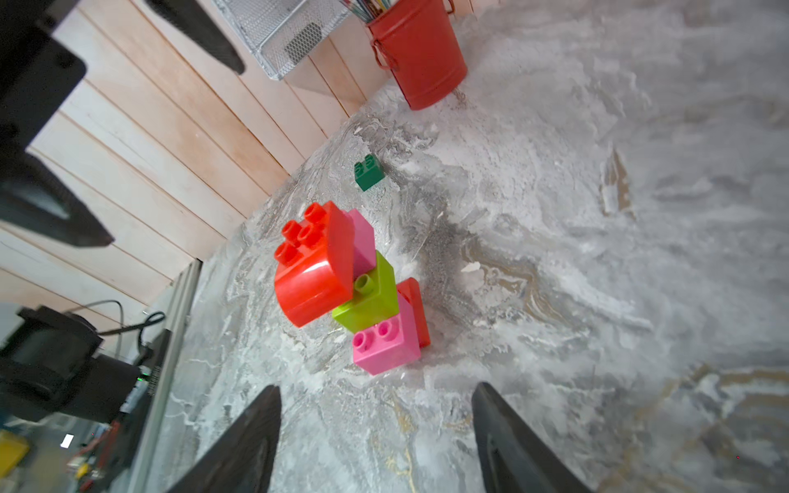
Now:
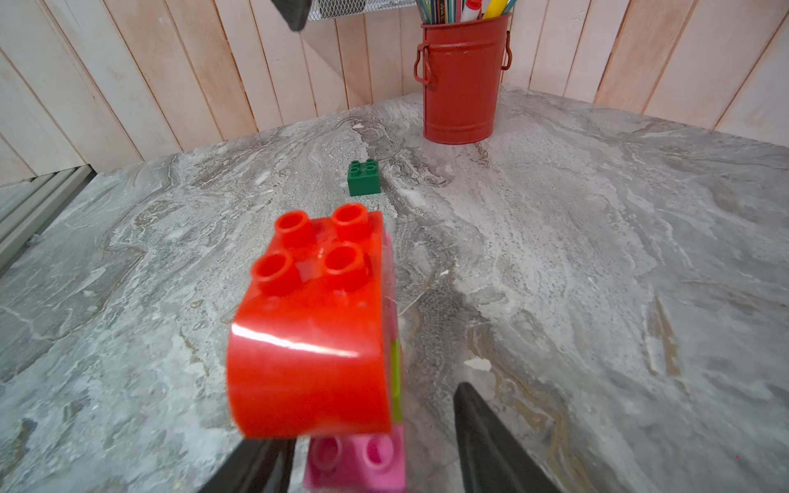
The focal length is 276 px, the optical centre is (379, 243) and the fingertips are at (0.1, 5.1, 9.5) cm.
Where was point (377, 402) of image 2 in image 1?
[337, 286]
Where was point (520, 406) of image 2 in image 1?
[502, 282]
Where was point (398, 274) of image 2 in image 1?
[407, 231]
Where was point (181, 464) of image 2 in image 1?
[306, 395]
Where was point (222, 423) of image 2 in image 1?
[321, 368]
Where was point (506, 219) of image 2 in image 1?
[484, 147]
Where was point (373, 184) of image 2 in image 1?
[376, 173]
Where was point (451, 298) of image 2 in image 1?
[447, 231]
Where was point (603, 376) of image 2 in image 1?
[565, 235]
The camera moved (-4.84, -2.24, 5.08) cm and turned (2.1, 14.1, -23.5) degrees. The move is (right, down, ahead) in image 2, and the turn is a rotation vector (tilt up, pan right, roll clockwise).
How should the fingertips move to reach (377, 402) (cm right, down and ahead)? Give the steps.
In image 1: (337, 286)
Lens distortion: small
With the camera's turn undone = (337, 286) rotated by (-2.1, -14.1, 23.5) degrees = (247, 263)
Shift in y = 263 − 402 = -139 px
Pixels from centre = 263 − 243 = 20 px
Depth = (focal length × move down − pixels from centre × move ahead) ÷ shift = (276 × (-2.24) − 20 × 5.08) ÷ (-139) = (-618.24 − 101.6) ÷ (-139) = -719.84 ÷ (-139) = 5.2 cm
Right of the camera ≈ 0.0 cm
Down from the camera ≈ 2.8 cm
From the fingertips = (right, down, depth) − fingertips = (0.0, 2.8, 5.2) − (0.1, 5.1, 9.5) = (-0.1, -2.3, -4.3) cm
Between the fingers? no
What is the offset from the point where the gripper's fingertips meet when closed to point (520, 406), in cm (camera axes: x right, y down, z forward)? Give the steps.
In image 1: (502, 282)
Lens distortion: small
With the camera's turn undone = (502, 282) rotated by (-2.1, -14.1, 23.5) degrees = (404, 319)
Shift in x = 404 − 520 = -116 px
Pixels from centre = 404 − 379 = 25 px
Depth = (focal length × move right − pixels from centre × move ahead) ÷ shift = (276 × (-4.84) − 25 × 5.08) ÷ (-116) = (-1335.84 − 127) ÷ (-116) = -1462.84 ÷ (-116) = 12.6 cm
Right of the camera ≈ 6.5 cm
Down from the camera ≈ 6.9 cm
From the fingertips = (right, down, depth) − fingertips = (6.5, 6.9, 12.6) − (0.1, 5.1, 9.5) = (6.4, 1.8, 3.1) cm
Between the fingers? no
